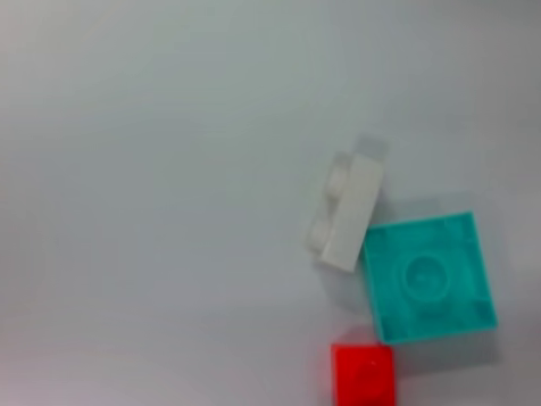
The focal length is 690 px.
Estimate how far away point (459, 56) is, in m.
0.213
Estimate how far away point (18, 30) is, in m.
0.214
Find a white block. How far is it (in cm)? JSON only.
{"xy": [347, 210], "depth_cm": 19.1}
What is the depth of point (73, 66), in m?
0.212
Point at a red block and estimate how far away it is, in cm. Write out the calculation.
Pixel: (364, 373)
Endpoints: (331, 374), (394, 374)
Apparent span = 394 - 331 = 63 px
Physical span ≈ 1.7 cm
Distance from the camera = focal length · physical span / apparent span = 690 · 1.7 / 63 = 18.6 cm
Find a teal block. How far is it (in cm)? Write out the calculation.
Pixel: (427, 275)
Endpoints: (416, 219), (435, 337)
Apparent span = √((435 - 416)² + (337 - 219)²) = 120 px
Physical span ≈ 3.2 cm
Distance from the camera = focal length · physical span / apparent span = 690 · 3.2 / 120 = 18.4 cm
